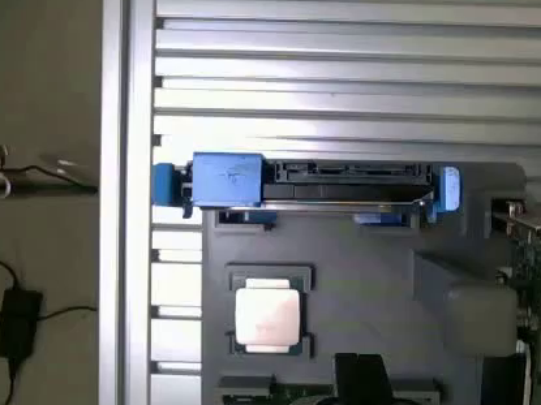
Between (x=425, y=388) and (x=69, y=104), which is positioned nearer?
(x=425, y=388)

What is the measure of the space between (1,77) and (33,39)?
0.12 m

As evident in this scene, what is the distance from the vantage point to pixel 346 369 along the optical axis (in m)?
0.14

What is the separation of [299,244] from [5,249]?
1.11 meters

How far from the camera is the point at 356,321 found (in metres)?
0.34

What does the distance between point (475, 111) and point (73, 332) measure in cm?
113.6

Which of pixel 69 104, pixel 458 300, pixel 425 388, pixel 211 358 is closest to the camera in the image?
pixel 458 300

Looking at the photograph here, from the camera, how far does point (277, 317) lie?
0.33m

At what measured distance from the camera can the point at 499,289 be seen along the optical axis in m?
0.20

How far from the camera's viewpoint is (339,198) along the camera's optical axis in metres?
0.20

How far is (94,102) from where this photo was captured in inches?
48.89

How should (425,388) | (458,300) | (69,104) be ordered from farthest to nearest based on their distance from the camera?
(69,104) → (425,388) → (458,300)

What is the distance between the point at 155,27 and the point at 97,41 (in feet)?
3.17

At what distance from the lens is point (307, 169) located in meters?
0.20

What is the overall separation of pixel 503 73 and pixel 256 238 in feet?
0.66

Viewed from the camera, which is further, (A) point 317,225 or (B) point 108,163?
(B) point 108,163

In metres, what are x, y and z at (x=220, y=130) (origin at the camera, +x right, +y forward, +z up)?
(-0.033, 0.361, 0.049)

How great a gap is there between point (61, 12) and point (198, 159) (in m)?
1.23

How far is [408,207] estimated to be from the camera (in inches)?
7.91

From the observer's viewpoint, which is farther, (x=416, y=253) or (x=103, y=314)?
(x=103, y=314)

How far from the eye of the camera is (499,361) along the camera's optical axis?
0.28m

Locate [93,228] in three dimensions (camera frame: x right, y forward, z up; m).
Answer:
(-0.406, 1.222, -0.062)

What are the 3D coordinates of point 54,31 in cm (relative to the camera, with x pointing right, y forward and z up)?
(-50.3, 126.0, 39.8)
